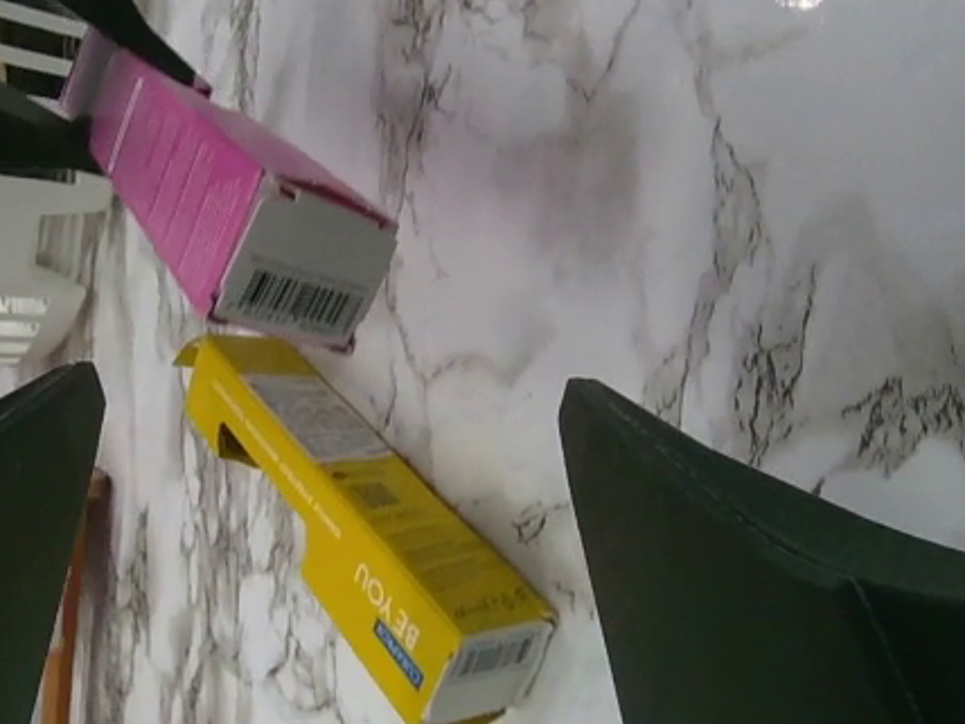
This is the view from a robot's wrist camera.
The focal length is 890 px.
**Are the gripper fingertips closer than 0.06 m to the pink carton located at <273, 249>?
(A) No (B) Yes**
B

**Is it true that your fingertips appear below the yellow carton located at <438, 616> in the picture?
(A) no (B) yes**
A

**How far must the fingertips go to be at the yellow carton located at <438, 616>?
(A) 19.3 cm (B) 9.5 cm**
B

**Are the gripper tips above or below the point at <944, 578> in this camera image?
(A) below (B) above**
B

